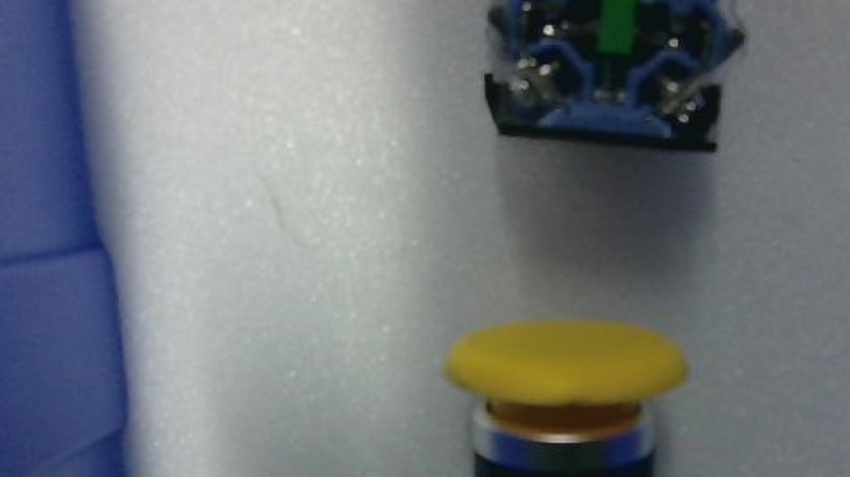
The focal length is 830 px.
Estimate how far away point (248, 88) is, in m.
0.164
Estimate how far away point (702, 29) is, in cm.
13.5
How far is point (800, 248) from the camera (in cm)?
16.9
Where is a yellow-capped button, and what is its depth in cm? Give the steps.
Position in the image: (551, 363)
Opposite edges: (447, 363), (684, 363)
Apparent size = 684 - 447 = 237 px
Physical size ≈ 4.3 cm
Depth = focal length · physical size / apparent size = 830 · 4.3 / 237 = 15.1 cm
